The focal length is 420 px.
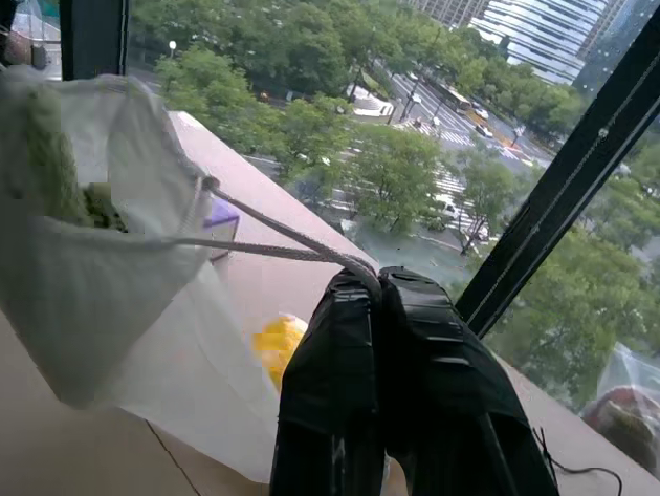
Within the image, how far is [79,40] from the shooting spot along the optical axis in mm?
830

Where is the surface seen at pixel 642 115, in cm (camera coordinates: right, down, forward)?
(43.6, -18.5, 58.0)

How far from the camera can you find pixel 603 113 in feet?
1.983

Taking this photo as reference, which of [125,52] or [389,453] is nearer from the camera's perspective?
[389,453]

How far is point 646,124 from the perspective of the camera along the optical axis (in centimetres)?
58.9

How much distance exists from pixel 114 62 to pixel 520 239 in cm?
92.4

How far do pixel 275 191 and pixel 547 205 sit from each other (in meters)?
0.470

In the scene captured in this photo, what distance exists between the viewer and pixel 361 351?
62 millimetres

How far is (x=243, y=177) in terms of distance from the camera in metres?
0.741

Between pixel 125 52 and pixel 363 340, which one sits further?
pixel 125 52

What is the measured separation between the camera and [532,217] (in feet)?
2.374

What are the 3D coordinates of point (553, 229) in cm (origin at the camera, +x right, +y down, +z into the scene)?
(38.6, -3.3, 71.9)

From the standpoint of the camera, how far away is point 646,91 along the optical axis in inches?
22.37

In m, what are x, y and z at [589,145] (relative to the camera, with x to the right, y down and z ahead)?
(0.393, -0.156, 0.629)

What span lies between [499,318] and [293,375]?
86.5cm

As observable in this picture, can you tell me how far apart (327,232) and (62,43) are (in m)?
0.696

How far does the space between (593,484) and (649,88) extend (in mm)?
510

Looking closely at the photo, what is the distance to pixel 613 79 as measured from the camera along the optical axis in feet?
1.919

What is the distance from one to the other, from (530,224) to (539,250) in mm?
55

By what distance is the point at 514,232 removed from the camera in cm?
75.0
